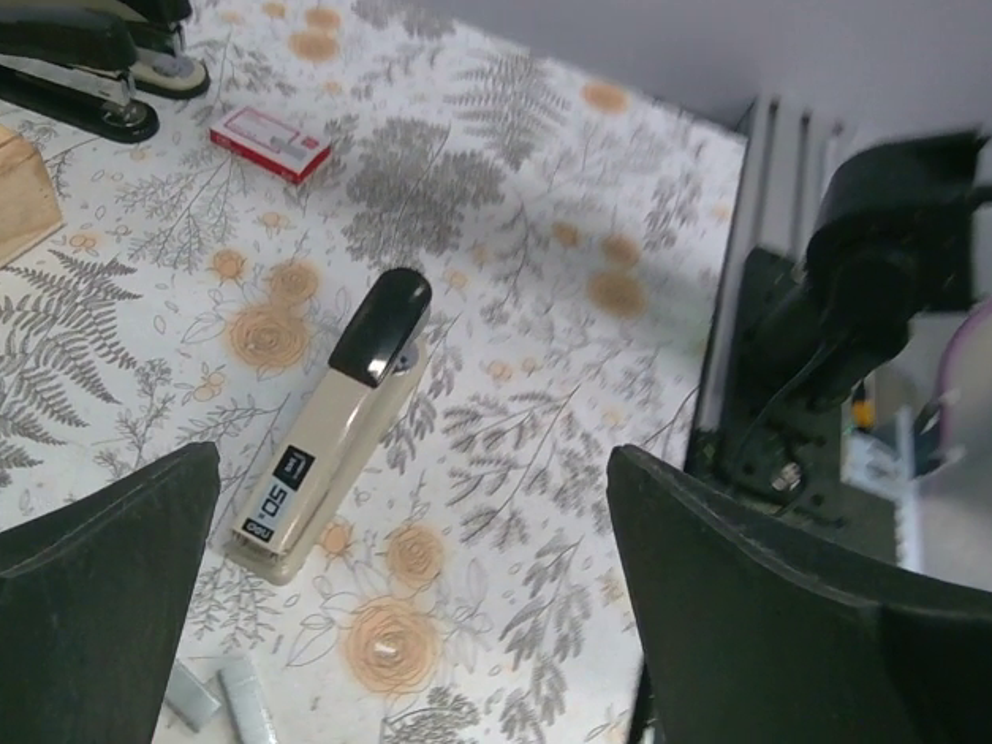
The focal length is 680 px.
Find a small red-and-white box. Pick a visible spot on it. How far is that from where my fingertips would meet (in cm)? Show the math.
Where the fingertips would meet: pixel (414, 457), depth ≈ 14.9 cm
Small red-and-white box: pixel (269, 143), depth ≈ 44.0 cm
Forward = object depth - fingertip depth = 44.0 - 14.9 = 29.1 cm
Right of the fingertips ≈ -9.8 cm
Down from the fingertips ≈ -16.7 cm
Total distance = √(forward² + right² + down²) = √(29.1² + (-9.8)² + (-16.7)²) = 35.0 cm
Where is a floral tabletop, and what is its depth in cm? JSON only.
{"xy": [541, 190], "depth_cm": 48.2}
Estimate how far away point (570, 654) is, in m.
0.306
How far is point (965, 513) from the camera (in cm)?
39.0
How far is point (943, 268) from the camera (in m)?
0.302
